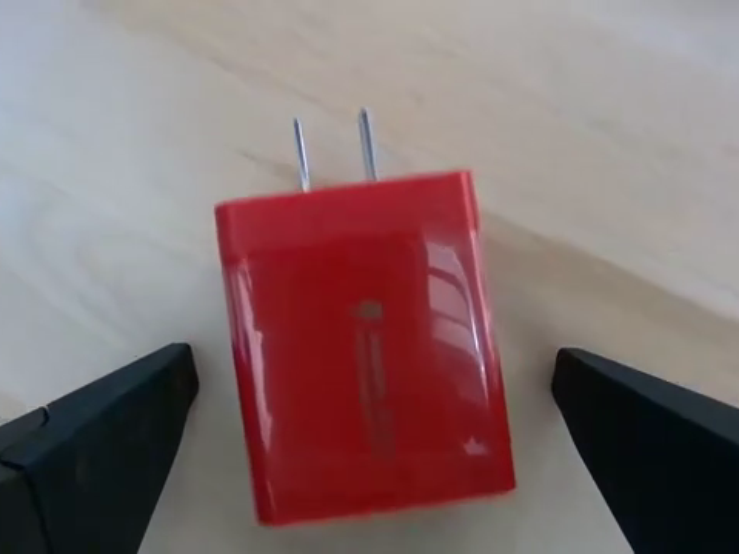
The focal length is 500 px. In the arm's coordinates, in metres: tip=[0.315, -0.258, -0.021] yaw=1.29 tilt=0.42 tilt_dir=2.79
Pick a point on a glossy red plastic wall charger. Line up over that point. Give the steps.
Glossy red plastic wall charger: at (361, 347)
Where the gripper would land: (371, 367)
Error right in the picture ≈ -0.005 m
Error up in the picture ≈ 0.007 m
Picture right, in the arm's axes = (cos(yaw), sin(yaw)) = (cos(1.29), sin(1.29)) = (0.277, 0.961)
Picture up, in the arm's axes = (-sin(yaw), cos(yaw)) = (-0.961, 0.277)
Move = error right · picture right + error up · picture up = -0.005 · (0.277, 0.961) + 0.007 · (-0.961, 0.277) = (-0.008, -0.003) m
New position = tip + move = (0.315, -0.258) + (-0.008, -0.003) = (0.307, -0.261) m
Length of the move = √((-0.008)² + (-0.003)²) = 0.009 m
Lined up to begin with (within 0.02 m)? 0.009 < 0.02, so yes
